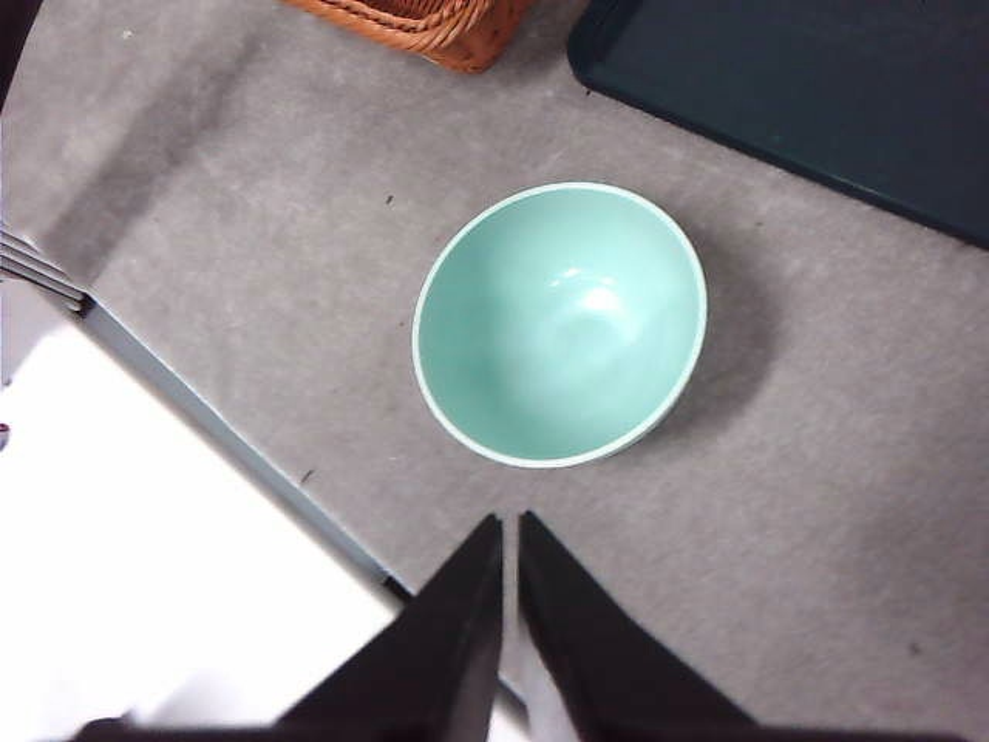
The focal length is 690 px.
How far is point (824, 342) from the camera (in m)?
0.291
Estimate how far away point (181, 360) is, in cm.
40.6
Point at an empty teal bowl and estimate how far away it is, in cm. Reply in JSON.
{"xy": [560, 323], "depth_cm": 33.1}
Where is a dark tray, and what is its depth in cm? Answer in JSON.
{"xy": [804, 93], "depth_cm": 32.2}
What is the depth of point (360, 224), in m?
0.391
